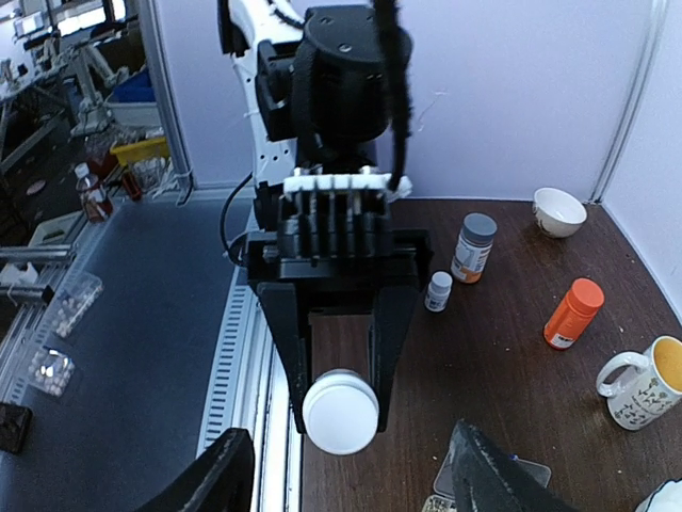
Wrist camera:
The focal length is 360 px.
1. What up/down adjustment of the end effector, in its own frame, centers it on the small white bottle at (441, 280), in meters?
0.148 m down.
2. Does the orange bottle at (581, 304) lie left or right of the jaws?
Right.
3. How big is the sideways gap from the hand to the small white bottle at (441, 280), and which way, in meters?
0.132 m right.
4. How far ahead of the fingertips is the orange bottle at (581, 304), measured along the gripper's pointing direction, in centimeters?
28.3 cm.
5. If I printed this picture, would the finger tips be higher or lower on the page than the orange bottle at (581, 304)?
Lower.
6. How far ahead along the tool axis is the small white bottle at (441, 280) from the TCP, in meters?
0.381 m.
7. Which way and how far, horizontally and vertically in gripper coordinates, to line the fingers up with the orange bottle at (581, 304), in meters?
0.308 m right, 0.137 m down.
